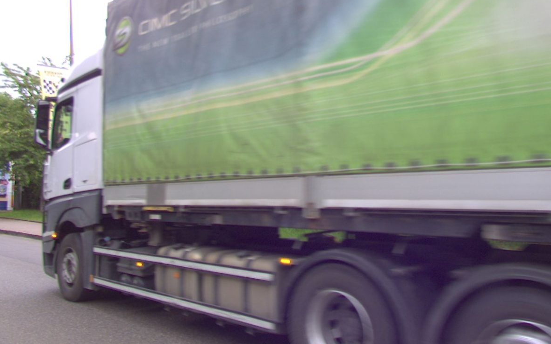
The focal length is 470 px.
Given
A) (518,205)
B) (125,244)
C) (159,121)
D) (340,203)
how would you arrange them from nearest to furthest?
(518,205), (340,203), (159,121), (125,244)

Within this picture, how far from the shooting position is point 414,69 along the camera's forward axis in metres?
3.04

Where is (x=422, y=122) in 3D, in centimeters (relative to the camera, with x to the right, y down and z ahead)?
(96, -31, 299)

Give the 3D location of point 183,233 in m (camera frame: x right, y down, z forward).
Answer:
(-1.15, 0.76, 5.97)

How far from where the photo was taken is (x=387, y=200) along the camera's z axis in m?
3.08

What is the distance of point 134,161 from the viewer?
5667 mm

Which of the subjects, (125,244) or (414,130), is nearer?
(414,130)

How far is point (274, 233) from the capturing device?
14.2 feet

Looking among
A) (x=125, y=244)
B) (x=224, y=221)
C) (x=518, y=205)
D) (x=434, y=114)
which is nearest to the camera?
(x=518, y=205)

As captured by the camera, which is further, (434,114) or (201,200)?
(201,200)

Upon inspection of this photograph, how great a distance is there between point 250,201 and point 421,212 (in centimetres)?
166

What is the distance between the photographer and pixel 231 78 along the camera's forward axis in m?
4.30

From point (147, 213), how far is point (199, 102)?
1.49 m

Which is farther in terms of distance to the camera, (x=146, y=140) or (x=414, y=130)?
(x=146, y=140)

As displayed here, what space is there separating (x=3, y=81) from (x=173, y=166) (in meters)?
25.8

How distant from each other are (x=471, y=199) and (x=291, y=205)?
1550 mm

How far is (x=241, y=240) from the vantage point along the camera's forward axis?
5.19 metres

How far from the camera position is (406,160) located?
120 inches

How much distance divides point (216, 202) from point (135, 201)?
59.0 inches

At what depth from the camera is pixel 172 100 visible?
197 inches

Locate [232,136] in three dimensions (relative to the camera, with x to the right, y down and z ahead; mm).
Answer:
(-392, -309, 4301)

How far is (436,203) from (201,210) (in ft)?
8.21

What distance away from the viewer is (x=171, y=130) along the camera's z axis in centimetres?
497
